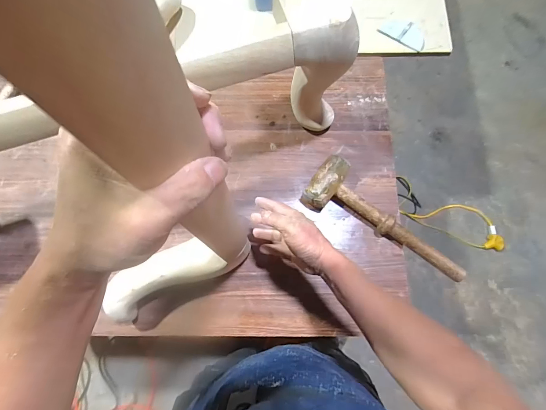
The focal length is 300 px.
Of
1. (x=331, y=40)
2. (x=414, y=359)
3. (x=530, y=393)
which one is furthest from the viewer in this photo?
(x=530, y=393)

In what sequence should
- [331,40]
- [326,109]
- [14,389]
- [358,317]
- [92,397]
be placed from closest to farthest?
1. [14,389]
2. [358,317]
3. [331,40]
4. [326,109]
5. [92,397]

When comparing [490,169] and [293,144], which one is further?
[490,169]

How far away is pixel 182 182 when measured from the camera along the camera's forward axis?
0.174 meters

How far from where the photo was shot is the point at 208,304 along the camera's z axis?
61.6 cm

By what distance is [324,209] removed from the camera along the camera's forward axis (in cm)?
66.2

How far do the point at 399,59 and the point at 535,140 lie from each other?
2.556 feet

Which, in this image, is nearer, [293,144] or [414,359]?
[414,359]

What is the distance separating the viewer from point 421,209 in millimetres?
1445

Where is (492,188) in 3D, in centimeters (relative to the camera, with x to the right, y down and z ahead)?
(106.6, -8.2, 146.5)

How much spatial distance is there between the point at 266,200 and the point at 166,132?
1.203ft

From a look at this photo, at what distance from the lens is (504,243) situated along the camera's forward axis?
134.1 cm

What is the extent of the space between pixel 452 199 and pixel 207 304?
4.363ft

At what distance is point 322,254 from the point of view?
0.428m

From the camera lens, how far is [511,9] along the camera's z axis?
164.9 centimetres

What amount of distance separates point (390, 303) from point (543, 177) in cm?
158.9

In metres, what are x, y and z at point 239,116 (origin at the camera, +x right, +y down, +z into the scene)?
(-0.079, -0.209, 0.716)

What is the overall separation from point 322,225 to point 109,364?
125.6 cm

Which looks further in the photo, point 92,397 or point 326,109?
point 92,397

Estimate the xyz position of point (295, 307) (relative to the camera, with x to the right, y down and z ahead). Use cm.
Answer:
(4.5, 21.0, 61.5)

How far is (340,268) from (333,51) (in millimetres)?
324

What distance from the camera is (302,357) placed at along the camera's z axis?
444mm

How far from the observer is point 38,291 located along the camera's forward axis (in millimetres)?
181
